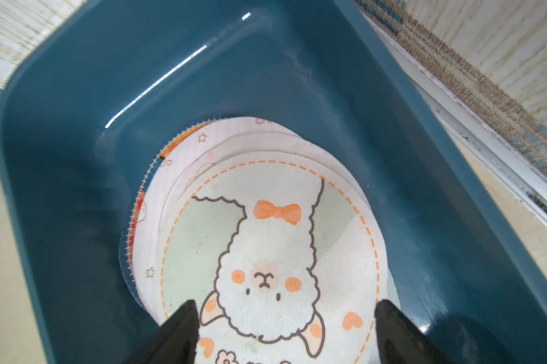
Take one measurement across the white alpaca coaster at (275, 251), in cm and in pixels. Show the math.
Actual size ≈ 18.8 cm
Edges: (155, 269), (387, 269)
Size in the image = 387 − 155 = 232 px
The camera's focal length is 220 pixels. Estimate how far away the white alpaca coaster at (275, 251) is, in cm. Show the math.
Distance from the camera = focal length × actual size / size in the image = 220 × 18.8 / 232 = 17.8 cm
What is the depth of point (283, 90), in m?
0.192
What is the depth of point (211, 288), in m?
0.175
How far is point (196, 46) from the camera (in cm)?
19.8
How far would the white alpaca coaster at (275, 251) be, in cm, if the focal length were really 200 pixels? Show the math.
Distance from the camera = focal length × actual size / size in the image = 200 × 18.8 / 232 = 16.2 cm
